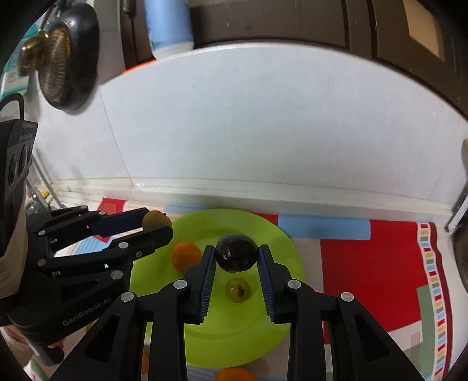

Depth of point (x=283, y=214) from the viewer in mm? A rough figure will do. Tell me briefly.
265 millimetres or so.

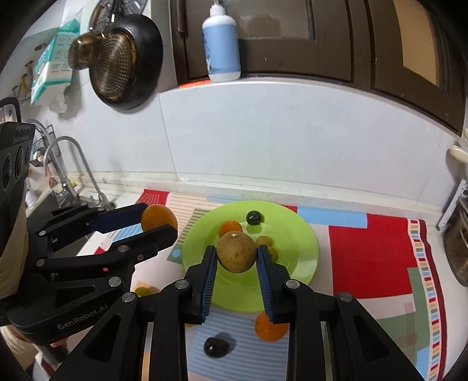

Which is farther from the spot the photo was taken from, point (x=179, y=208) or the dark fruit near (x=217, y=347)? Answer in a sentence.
My answer is point (x=179, y=208).

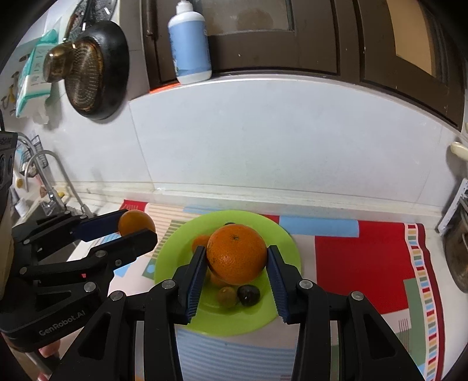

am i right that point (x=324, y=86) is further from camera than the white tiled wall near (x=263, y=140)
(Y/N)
N

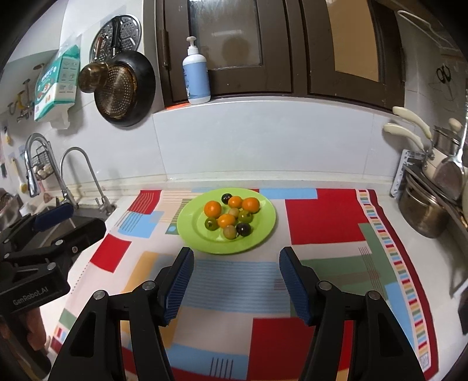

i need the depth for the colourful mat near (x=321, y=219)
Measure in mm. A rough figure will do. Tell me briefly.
Looks like 384 millimetres.

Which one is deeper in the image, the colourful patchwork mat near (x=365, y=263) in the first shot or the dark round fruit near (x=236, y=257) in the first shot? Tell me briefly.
The colourful patchwork mat.

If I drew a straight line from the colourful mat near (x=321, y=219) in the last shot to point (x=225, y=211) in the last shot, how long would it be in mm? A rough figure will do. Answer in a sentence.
I'd say 229 millimetres.

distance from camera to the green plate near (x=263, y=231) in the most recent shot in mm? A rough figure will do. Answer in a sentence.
I'd say 352 millimetres.

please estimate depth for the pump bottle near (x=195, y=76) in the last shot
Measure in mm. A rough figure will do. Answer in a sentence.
It's roughly 347 millimetres from the lens.

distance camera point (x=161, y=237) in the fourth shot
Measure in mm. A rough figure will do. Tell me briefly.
381 millimetres.

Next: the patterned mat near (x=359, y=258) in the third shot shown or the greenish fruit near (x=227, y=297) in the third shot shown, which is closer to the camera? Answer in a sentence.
The greenish fruit is in front.

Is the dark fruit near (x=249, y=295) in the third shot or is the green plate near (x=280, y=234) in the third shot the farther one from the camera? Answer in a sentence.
The green plate is deeper.

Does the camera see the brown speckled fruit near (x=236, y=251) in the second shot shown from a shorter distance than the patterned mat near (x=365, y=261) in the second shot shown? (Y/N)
Y

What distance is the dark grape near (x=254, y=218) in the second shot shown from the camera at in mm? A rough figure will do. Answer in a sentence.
The camera is 320 millimetres from the dark grape near (x=254, y=218) in the second shot shown.

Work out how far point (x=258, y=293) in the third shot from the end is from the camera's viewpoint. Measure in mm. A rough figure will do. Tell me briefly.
Roughly 224 millimetres.

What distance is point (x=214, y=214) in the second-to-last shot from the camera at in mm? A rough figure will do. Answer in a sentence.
That's 332 millimetres.

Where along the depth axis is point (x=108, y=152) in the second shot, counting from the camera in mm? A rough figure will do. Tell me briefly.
Depth: 414 millimetres.

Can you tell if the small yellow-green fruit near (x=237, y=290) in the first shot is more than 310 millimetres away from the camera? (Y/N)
N

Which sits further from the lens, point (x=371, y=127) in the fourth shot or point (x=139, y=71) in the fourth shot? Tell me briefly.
Point (x=371, y=127) in the fourth shot, by depth.

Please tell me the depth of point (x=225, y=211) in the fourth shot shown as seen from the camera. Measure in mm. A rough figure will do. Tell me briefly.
429 millimetres from the camera.

